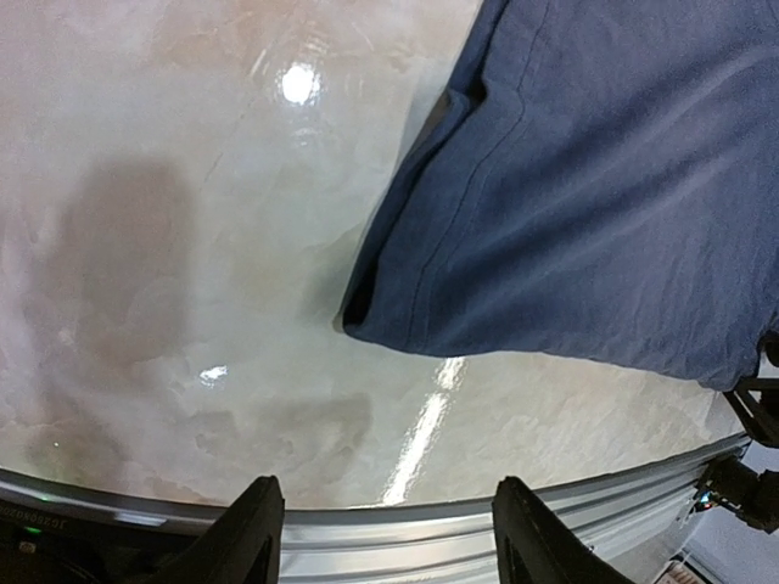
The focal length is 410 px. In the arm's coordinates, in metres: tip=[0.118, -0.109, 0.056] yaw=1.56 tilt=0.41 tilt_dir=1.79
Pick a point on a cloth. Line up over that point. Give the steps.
Cloth: at (586, 209)
Where the gripper would land: (325, 387)
Gap right in the image ≈ 0.111 m
Gap up in the image ≈ 0.057 m
Image right, in the arm's axes = (cos(yaw), sin(yaw)) = (cos(1.56), sin(1.56)) = (0.011, 1.000)
Image up, in the arm's axes = (-sin(yaw), cos(yaw)) = (-1.000, 0.011)
Move = gap right * image right + gap up * image up = 0.111 * (0.011, 1.000) + 0.057 * (-1.000, 0.011) = (-0.056, 0.112) m
Goal = tip + move = (0.118, -0.109) + (-0.056, 0.112) = (0.062, 0.003) m
Length of the move = sqrt((-0.056)^2 + 0.112^2) = 0.125 m
Already lined up (within 0.02 m)? 0.125 >= 0.02, so no
